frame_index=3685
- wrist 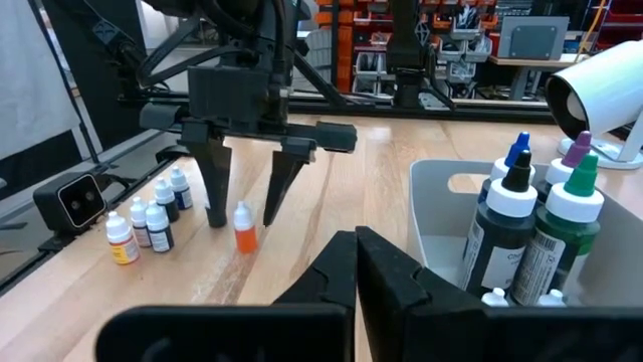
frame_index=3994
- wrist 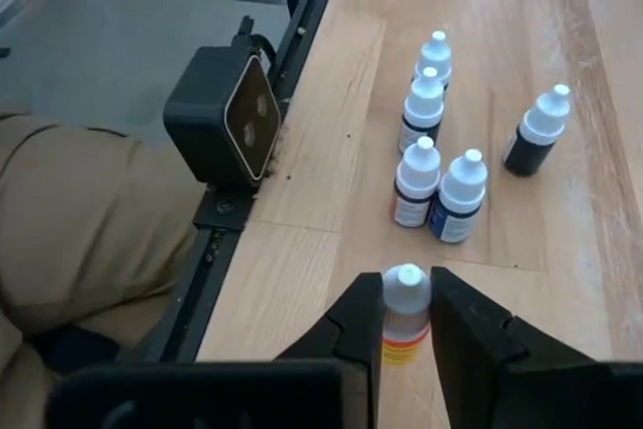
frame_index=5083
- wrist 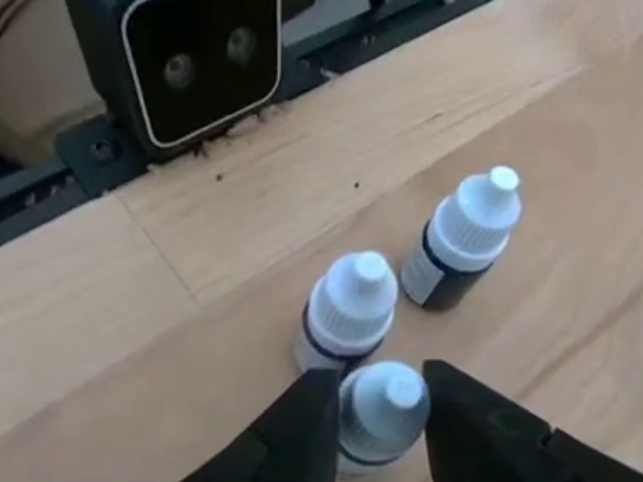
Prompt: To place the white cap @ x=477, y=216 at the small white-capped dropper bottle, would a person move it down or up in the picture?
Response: Down.

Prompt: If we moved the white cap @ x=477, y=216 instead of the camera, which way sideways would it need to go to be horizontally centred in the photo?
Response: Left.

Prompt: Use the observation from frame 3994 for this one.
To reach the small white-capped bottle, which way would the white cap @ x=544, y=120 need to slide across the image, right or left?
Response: Left.

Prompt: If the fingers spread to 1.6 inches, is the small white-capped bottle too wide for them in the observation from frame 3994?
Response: No.

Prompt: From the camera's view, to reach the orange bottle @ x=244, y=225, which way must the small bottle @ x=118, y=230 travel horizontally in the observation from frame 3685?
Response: Right.

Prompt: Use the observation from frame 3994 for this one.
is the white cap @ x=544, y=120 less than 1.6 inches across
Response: Yes.

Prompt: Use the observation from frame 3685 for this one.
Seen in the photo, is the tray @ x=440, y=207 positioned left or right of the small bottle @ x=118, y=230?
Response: Right.

